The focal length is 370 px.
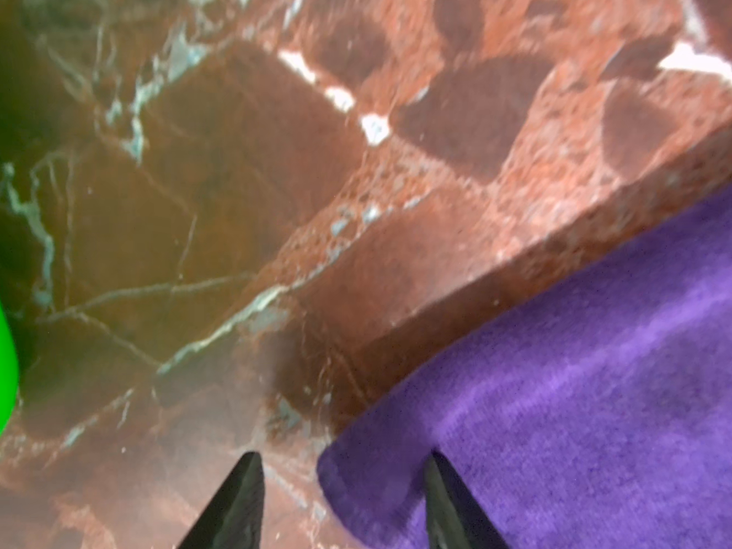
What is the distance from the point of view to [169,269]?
0.090 meters

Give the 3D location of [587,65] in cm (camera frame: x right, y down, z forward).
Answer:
(4.5, -4.0, 7.7)

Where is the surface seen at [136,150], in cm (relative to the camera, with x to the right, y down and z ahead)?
(-5.3, -2.7, 8.2)

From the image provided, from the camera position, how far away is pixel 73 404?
0.102 metres

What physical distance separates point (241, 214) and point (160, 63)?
0.114 ft

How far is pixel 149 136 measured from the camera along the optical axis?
8.2cm

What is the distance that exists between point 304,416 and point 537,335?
0.203 ft

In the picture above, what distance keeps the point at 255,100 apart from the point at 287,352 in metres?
0.057

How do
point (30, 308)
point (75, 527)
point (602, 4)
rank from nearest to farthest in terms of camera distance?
point (602, 4), point (30, 308), point (75, 527)

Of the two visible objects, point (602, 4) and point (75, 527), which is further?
point (75, 527)

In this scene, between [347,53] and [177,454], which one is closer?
[347,53]

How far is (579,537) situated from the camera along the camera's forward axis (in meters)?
0.104

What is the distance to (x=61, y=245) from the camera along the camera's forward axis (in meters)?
0.089

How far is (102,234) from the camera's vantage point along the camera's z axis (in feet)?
0.289

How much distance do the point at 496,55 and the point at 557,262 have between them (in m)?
0.044

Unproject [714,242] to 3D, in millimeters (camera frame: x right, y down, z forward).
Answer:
(72, -6, 81)

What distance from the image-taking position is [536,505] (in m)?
0.101

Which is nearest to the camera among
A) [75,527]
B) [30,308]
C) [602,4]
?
[602,4]

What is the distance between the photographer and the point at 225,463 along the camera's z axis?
0.106 metres

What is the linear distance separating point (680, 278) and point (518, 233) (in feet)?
0.112

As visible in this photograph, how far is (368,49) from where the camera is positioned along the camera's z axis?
7.6 centimetres

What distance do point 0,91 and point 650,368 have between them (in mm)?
161

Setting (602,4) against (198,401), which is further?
(198,401)
